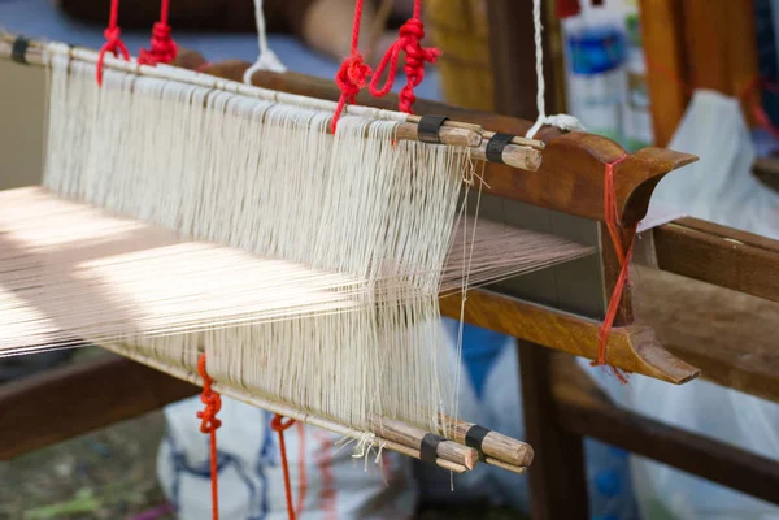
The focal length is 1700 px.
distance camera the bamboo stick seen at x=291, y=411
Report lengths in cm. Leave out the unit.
128.0
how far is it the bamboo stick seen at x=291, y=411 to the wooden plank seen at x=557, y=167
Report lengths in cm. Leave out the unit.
27.4
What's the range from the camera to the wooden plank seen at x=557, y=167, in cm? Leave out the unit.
120.5
